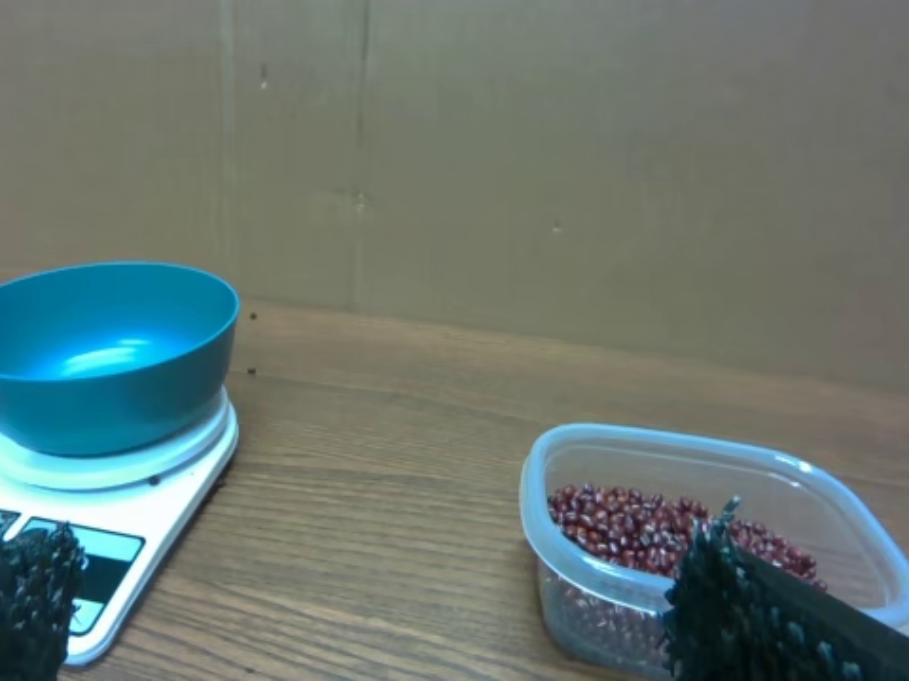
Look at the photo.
- In a right-to-left scan of the image, is the blue bowl located at <88, 349> met after or before the midpoint?
= after
- Suppose the white scale located at <129, 494> gets nudged to the left in the picture; would it end up more centred?
= no
